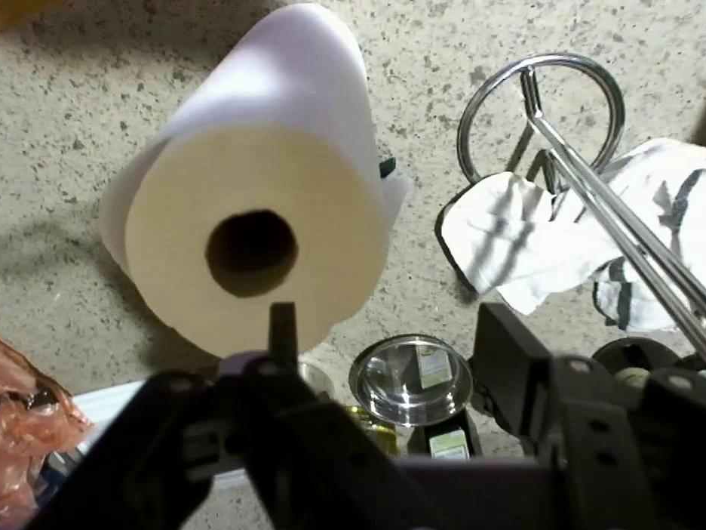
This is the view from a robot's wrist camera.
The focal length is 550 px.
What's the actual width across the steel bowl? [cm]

It measures about 13.7 cm.

